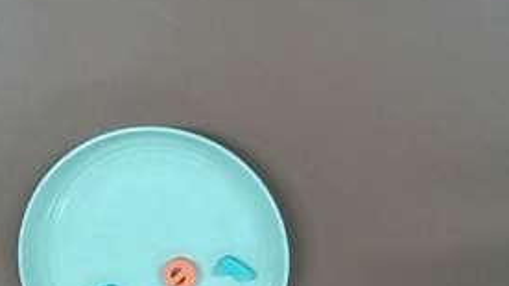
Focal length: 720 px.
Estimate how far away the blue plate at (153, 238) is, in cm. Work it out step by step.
Actual size ≈ 19.7 cm
Edges: (19, 258), (288, 258)
Size in pixels = 288 − 19 = 269 px
Depth = focal length × actual size / size in pixels = 720 × 19.7 / 269 = 52.7 cm
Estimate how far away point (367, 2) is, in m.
0.501
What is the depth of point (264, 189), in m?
0.507
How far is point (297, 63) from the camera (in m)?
0.511
